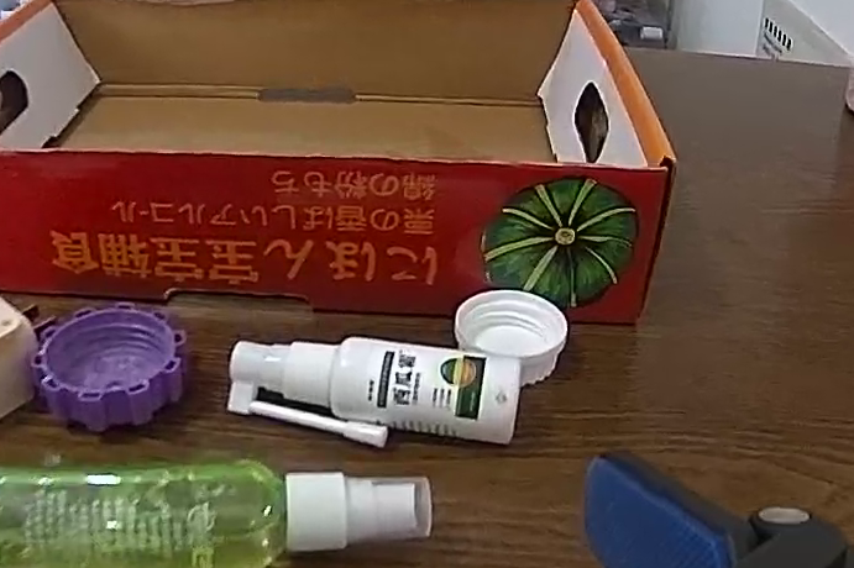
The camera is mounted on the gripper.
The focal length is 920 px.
The breadth of the white plastic bottle located at 405,387 is about 2.6 cm.
Lengthwise, the white plastic bottle located at 405,387 comes in at around 9.7 cm.
The depth of the green spray bottle located at 178,515 is 24.2 cm.
